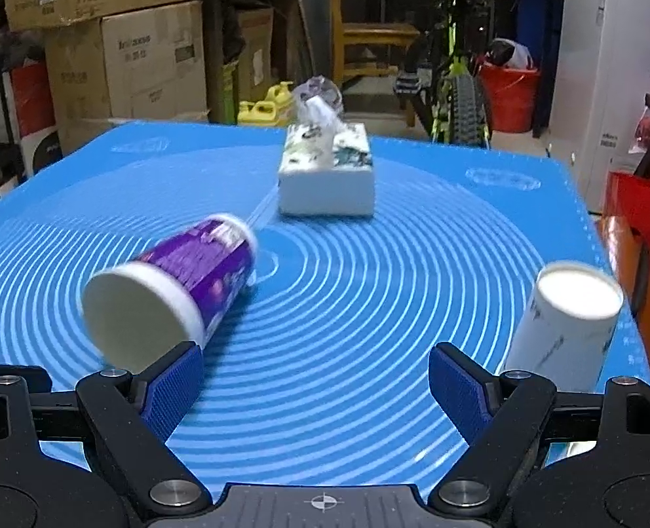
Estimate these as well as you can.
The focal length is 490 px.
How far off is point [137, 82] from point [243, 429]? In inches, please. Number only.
41.8
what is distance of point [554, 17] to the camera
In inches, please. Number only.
68.3
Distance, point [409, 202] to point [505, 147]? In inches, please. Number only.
63.5
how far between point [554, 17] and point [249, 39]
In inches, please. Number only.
50.4
